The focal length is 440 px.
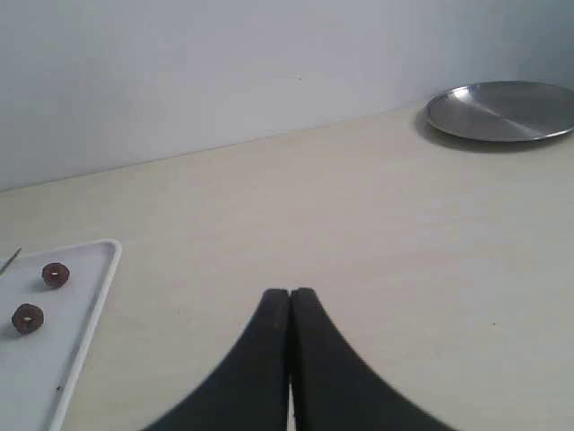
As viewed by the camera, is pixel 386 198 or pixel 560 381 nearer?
pixel 560 381

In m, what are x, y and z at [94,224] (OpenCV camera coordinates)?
(-0.234, 0.033, 0.544)

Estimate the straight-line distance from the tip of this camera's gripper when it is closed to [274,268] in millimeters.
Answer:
306

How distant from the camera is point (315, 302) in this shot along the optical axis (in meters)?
0.106

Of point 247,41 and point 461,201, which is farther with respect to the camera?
point 247,41

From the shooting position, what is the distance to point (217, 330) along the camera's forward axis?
0.368 metres

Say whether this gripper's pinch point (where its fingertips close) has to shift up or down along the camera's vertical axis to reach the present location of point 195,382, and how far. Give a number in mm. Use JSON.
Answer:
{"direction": "down", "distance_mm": 103}

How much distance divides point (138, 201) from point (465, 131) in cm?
44.0

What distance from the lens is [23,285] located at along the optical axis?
1.496 ft

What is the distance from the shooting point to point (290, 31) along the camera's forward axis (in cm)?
60.6

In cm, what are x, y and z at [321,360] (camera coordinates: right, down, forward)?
(0.7, 3.0, 8.1)

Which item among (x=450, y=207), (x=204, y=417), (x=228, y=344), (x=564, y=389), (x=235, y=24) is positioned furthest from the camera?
(x=235, y=24)

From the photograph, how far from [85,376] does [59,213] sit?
298 mm

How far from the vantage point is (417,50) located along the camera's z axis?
643 mm

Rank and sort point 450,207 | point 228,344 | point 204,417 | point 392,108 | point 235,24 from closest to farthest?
point 204,417
point 228,344
point 450,207
point 235,24
point 392,108

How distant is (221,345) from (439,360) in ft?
0.541

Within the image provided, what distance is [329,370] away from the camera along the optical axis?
0.077 m

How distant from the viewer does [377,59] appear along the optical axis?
0.643 m

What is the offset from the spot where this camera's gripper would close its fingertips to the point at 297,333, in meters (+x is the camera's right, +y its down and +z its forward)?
(0.001, -0.005, -0.028)

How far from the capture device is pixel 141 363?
35.1cm

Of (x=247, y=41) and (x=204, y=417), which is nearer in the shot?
(x=204, y=417)

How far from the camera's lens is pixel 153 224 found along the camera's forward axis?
0.524 m

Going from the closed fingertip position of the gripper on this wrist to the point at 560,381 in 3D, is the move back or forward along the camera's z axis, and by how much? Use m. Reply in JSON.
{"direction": "forward", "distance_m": 0.170}

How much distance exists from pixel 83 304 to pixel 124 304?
1.64 inches

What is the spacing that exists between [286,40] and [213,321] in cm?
40.2

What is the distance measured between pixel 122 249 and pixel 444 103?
19.24 inches

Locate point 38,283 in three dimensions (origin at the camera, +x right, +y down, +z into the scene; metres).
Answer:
(-0.253, 0.088, 0.456)
